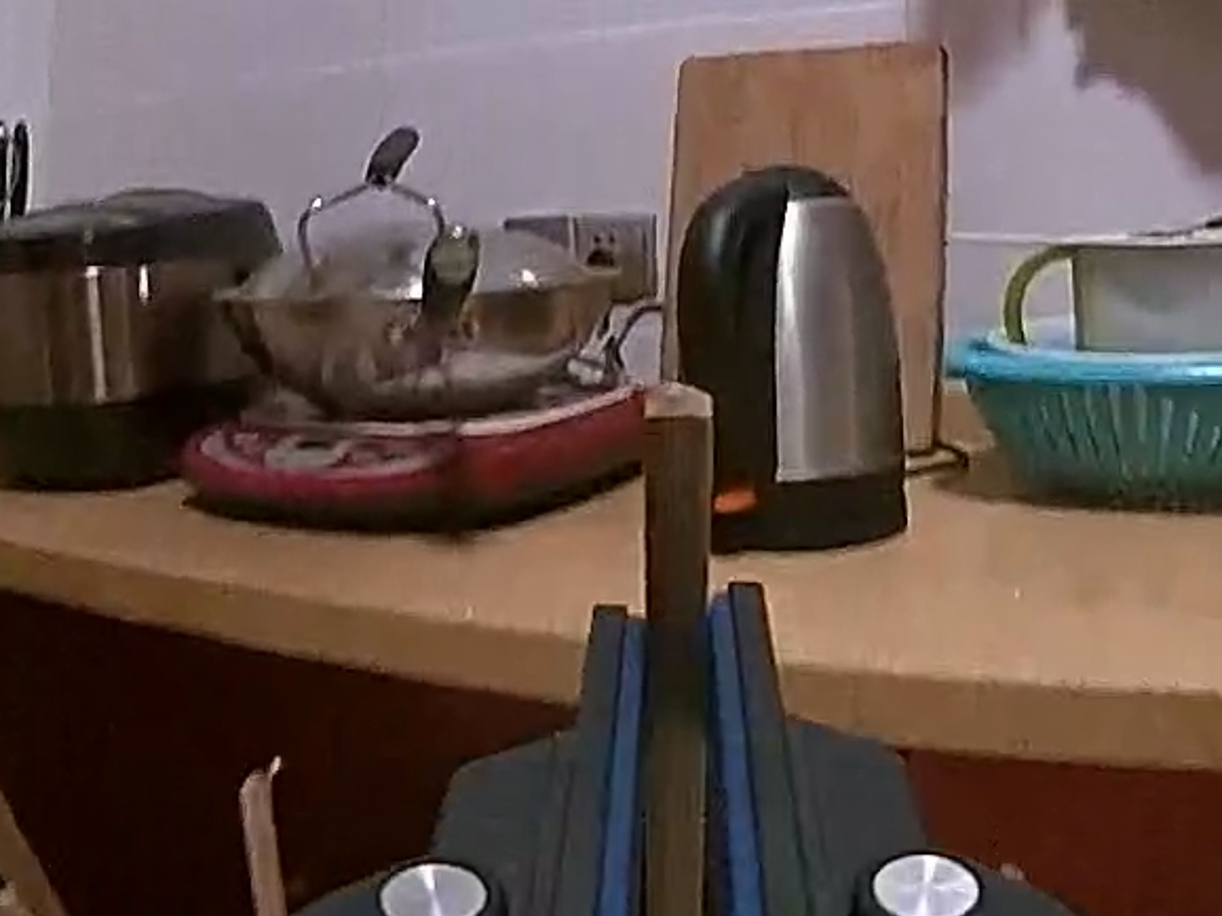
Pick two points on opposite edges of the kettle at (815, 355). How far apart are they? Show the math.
Physical size ~ 14.0 cm
Opposite edges: (677, 371), (896, 346)
Size in the image = sqrt((896 - 677)**2 + (371 - 346)**2) = 220 px
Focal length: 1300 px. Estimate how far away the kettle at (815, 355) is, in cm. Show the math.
Distance from the camera = focal length * physical size / size in the image = 1300 * 14.0 / 220 = 82.7 cm
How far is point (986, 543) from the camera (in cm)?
78.2
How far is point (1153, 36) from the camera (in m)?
1.034
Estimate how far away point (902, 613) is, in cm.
65.5
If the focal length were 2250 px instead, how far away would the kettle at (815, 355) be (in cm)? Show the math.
Distance from the camera = focal length * physical size / size in the image = 2250 * 14.0 / 220 = 143.2 cm
